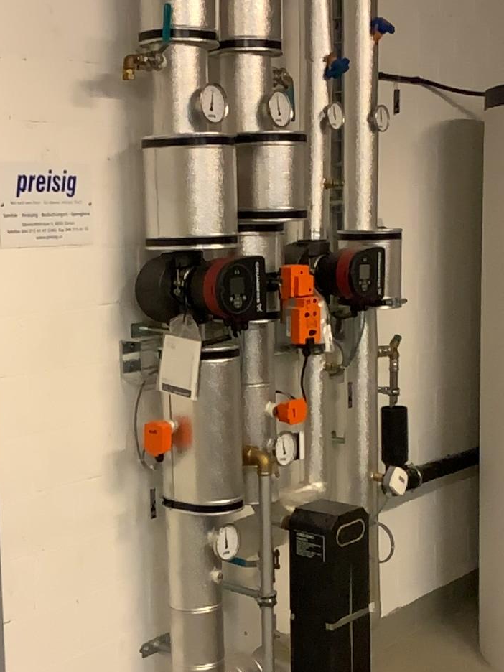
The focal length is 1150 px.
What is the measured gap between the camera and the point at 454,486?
4.34 meters

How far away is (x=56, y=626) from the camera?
9.49 feet

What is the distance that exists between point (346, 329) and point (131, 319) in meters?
0.70

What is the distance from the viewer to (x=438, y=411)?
13.7 ft

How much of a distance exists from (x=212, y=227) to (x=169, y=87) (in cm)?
39

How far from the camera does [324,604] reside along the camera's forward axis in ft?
10.2

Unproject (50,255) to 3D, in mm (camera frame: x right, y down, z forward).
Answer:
(-496, -199, 2817)

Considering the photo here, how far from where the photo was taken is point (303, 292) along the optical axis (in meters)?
3.07

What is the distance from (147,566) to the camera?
10.4ft

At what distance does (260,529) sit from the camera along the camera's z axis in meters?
3.03

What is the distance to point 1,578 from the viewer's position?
106 inches

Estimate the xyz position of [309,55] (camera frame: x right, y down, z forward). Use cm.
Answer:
(16, -79, 327)

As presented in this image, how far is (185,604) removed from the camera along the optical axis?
324 centimetres

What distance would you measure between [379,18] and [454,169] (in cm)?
61

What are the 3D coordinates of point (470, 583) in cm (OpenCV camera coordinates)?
(83, 94, 434)
